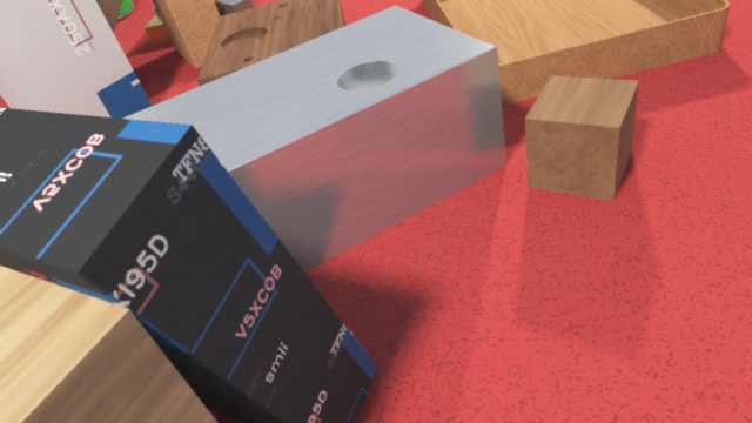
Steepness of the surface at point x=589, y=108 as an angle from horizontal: 0°
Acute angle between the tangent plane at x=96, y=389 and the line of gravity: 0°
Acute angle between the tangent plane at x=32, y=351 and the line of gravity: 90°
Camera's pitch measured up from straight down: 51°
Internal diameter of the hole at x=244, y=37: 31 millimeters
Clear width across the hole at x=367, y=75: 26 millimeters
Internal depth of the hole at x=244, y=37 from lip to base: 4 millimeters
